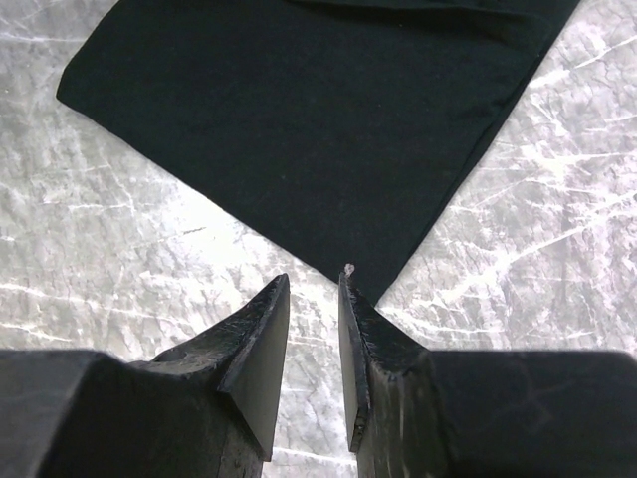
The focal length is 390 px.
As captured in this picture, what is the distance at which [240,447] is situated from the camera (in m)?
0.075

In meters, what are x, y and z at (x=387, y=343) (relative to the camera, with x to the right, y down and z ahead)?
(0.013, 0.023, 0.085)

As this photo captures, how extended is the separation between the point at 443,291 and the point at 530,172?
10.4 centimetres

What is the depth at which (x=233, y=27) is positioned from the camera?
297 mm

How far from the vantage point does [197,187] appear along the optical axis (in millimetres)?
290

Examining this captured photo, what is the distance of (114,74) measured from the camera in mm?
299

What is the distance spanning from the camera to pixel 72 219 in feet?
0.975

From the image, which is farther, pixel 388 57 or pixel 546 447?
pixel 388 57

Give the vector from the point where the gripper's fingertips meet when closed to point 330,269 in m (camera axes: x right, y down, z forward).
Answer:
(0.009, 0.004, 0.125)

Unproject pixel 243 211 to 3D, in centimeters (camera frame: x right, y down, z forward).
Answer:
(-6.0, -1.8, 28.5)

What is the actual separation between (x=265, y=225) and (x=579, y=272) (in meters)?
0.222

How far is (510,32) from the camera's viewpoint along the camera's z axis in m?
0.279

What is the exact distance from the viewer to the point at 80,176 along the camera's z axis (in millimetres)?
300

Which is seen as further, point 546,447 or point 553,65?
point 553,65

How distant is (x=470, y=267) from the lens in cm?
27.3

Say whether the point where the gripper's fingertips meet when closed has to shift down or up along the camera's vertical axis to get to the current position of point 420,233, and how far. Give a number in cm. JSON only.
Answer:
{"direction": "up", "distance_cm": 2.1}

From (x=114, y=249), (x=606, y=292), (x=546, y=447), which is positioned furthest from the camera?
(x=114, y=249)

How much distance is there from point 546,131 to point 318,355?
22.7cm

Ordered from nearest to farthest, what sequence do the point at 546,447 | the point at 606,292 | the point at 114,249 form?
the point at 546,447, the point at 606,292, the point at 114,249

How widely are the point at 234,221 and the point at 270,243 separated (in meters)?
0.031

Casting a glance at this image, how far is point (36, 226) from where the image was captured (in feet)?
0.981

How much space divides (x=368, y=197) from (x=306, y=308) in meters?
0.090

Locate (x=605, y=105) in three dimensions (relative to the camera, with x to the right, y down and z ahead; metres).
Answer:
(0.199, -0.094, 0.276)

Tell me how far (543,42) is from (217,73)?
0.239m

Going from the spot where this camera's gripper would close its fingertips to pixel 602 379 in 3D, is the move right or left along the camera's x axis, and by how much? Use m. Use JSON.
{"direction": "right", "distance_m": 0.028}

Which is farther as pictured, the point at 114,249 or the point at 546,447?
the point at 114,249

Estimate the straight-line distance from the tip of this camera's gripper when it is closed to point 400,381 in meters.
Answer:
0.107
